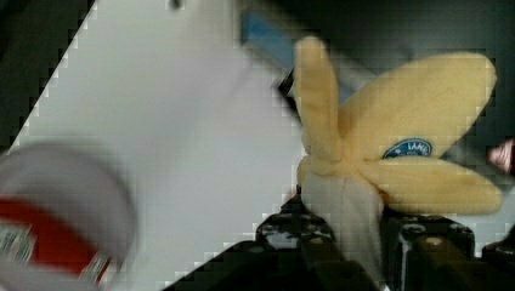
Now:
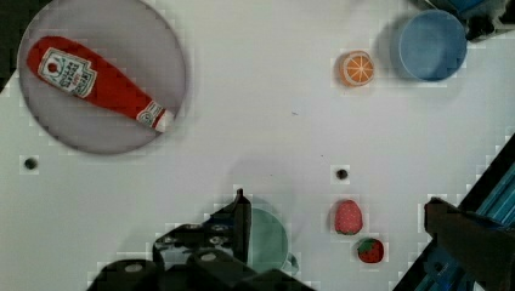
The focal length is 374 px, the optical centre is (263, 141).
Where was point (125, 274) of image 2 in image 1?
on the gripper
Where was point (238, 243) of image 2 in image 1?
on the gripper
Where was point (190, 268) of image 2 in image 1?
on the gripper
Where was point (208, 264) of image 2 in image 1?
on the gripper
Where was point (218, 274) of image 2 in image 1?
on the gripper
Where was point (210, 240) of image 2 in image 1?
on the gripper
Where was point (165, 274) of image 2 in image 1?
on the gripper
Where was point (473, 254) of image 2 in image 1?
on the gripper
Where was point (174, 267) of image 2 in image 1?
on the gripper
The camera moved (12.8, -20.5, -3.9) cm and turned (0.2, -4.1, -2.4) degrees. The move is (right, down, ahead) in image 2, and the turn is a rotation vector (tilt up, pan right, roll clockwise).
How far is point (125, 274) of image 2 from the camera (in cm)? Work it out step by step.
In image 1: it moves with the camera, so can't triangulate
Depth ≈ 9.4 cm
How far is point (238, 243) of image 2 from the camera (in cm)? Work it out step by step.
In image 1: it moves with the camera, so can't triangulate
Depth ≈ 11.5 cm
